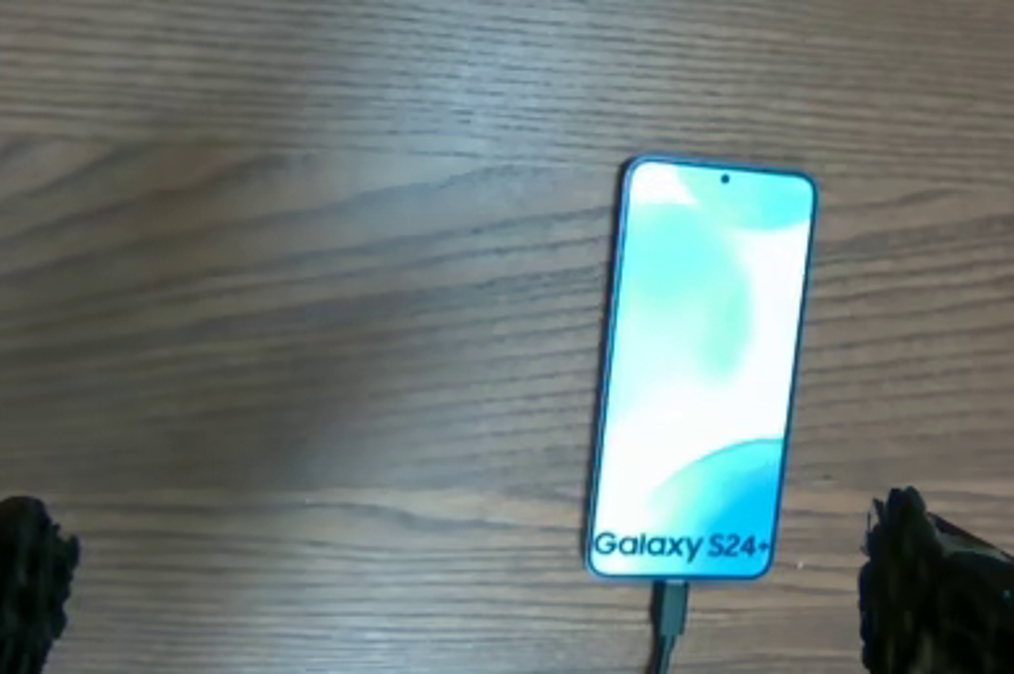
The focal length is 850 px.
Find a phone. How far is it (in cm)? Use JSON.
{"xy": [714, 218], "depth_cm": 31.1}
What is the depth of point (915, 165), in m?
0.332
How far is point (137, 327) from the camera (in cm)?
29.1
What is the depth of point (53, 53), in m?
0.279
